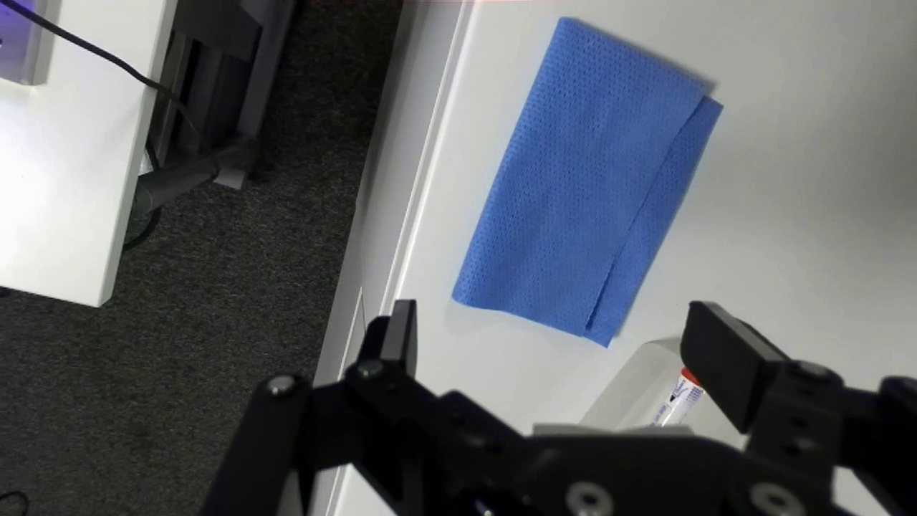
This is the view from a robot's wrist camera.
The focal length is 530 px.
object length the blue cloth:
18.7 centimetres
